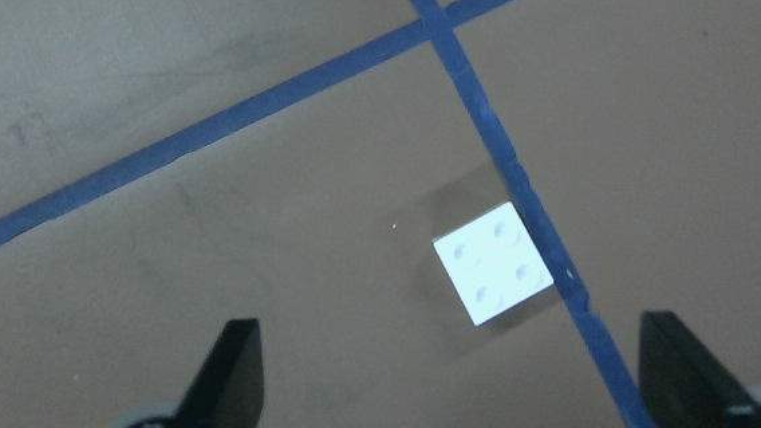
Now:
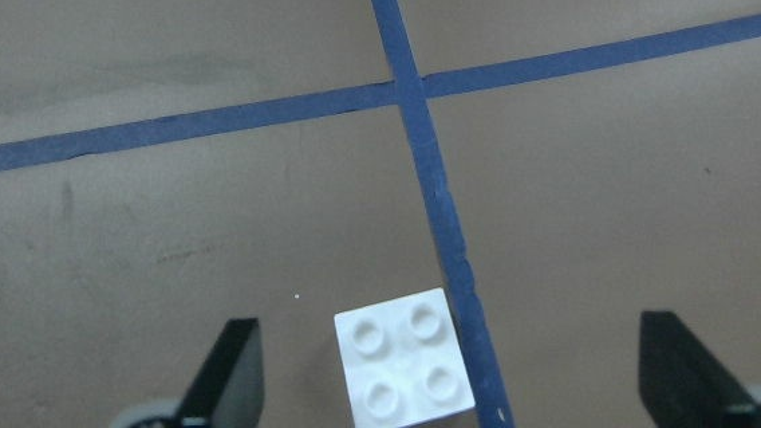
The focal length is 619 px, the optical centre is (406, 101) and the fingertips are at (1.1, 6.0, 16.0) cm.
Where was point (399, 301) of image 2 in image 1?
[481, 220]
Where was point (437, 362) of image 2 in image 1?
[520, 261]
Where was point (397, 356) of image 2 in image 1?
[489, 264]
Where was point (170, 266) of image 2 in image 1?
[290, 228]
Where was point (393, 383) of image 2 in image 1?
[491, 284]
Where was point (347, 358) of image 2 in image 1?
[453, 274]
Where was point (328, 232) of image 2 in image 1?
[404, 171]
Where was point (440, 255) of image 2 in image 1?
[498, 166]
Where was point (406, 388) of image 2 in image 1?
[502, 285]
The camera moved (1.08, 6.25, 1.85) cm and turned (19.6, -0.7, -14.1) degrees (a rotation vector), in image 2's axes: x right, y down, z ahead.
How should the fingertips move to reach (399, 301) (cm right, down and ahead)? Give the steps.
Match in image 1: (481, 220)
Lens distortion: small
Without the rotation = (481, 220) rotated by (-19.6, 0.7, 14.1) degrees = (436, 483)
Parallax in y = 483 - 301 = 182 px
Pixels from centre = 483 - 101 = 382 px
Depth = (focal length * move down - pixels from centre * move ahead) / parallax = (619 * 6.25 - 382 * 1.85) / 182 = (3868.75 - 706.7) / 182 = 3162.05 / 182 = 17.4 cm
Right of the camera = (x - centre x) * depth / focal length = (399 - 406) * 17.4 / 619 = -0.2 cm
Down from the camera = (y - centre y) * depth / focal length = (301 - 101) * 17.4 / 619 = 5.6 cm
From the fingertips = (right, down, depth) - fingertips = (-0.2, 5.6, 17.4) - (1.1, 6.0, 16.0) = (-1.3, -0.4, 1.4) cm
Is that point where the fingertips would close? maybe
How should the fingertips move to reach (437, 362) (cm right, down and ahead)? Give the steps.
Match in image 1: (520, 261)
Lens distortion: small
Without the rotation = (520, 261) rotated by (-19.6, 0.7, 14.1) degrees = (469, 549)
Parallax in y = 549 - 362 = 187 px
Pixels from centre = 549 - 101 = 448 px
Depth = (focal length * move down - pixels from centre * move ahead) / parallax = (619 * 6.25 - 448 * 1.85) / 187 = (3868.75 - 828.8) / 187 = 3039.95 / 187 = 16.3 cm
Right of the camera = (x - centre x) * depth / focal length = (437 - 406) * 16.3 / 619 = 0.8 cm
Down from the camera = (y - centre y) * depth / focal length = (362 - 101) * 16.3 / 619 = 6.9 cm
From the fingertips = (right, down, depth) - fingertips = (0.8, 6.9, 16.3) - (1.1, 6.0, 16.0) = (-0.3, 0.9, 0.3) cm
Is that point where the fingertips would close? yes
